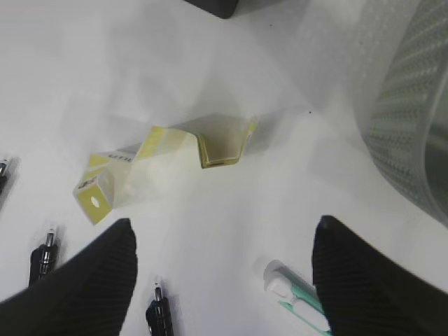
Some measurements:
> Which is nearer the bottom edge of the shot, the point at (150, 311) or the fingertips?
The point at (150, 311)
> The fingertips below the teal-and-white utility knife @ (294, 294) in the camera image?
No
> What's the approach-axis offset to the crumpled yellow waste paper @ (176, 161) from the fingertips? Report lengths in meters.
0.103m
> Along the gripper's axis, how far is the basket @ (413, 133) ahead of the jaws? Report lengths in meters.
0.027m
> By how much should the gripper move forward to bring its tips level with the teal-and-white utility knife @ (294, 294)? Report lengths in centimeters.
6.0cm
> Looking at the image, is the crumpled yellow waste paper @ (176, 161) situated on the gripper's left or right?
Left
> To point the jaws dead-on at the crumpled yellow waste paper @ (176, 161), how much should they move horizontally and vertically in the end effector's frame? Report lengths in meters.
0.028m to the left, 0.023m down
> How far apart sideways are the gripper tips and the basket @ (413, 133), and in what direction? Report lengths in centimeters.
7.7cm to the right
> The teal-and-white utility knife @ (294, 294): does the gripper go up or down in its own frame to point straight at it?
Down
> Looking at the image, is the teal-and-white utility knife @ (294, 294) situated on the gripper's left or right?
Right
